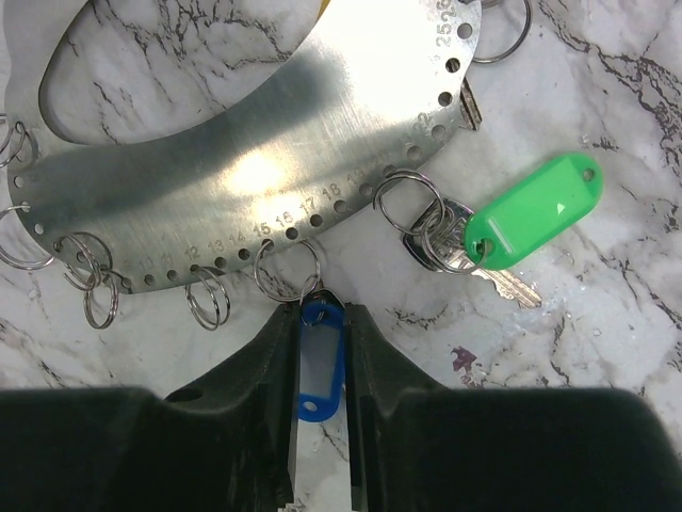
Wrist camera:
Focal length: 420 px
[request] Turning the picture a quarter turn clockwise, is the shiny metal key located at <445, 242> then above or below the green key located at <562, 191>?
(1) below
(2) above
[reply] 2
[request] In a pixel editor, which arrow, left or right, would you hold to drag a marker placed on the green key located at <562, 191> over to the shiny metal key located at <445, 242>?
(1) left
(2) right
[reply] 1
